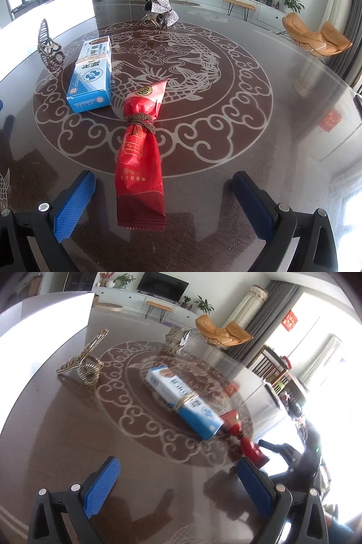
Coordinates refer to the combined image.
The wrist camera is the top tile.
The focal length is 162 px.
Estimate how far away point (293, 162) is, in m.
0.12
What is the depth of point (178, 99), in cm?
16.1
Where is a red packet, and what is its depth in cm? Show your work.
Pixel: (140, 155)
Endpoints: (117, 154), (159, 155)
Span in the image = sqrt((159 - 117)**2 + (155 - 154)**2) = 42 px
Real span ~ 2.6 cm
Distance = focal length * real span / span in the image = 162 * 2.6 / 42 = 10.0 cm
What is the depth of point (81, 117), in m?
0.15
